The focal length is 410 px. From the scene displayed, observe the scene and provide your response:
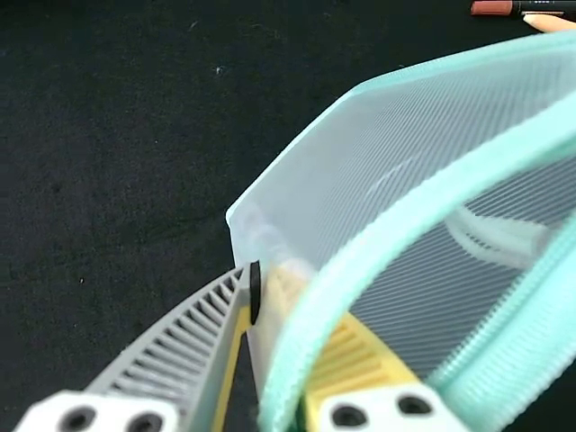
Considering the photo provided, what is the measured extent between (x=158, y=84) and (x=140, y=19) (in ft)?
0.145

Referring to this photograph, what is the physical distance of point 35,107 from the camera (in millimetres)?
261

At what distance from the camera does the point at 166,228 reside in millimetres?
249

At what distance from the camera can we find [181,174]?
0.251 meters

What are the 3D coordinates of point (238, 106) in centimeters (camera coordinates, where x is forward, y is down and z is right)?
(25.1, -6.4, -2.4)

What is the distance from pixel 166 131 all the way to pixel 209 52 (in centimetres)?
5.6

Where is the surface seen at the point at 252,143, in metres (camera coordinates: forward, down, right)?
(0.248, -0.041, -0.016)

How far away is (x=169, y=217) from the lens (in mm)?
249

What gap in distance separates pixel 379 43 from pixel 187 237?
0.164m

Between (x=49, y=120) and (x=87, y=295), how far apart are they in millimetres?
113

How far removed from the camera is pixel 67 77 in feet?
0.856

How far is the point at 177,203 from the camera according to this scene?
0.818 feet

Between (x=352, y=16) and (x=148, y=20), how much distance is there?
128 mm

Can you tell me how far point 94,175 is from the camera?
10.03 inches

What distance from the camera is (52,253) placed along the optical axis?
0.253 m

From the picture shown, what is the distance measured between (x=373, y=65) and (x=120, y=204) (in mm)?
176

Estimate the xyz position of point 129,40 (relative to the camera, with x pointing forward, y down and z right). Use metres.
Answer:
(0.260, -0.107, -0.094)

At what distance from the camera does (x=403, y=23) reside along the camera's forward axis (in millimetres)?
246
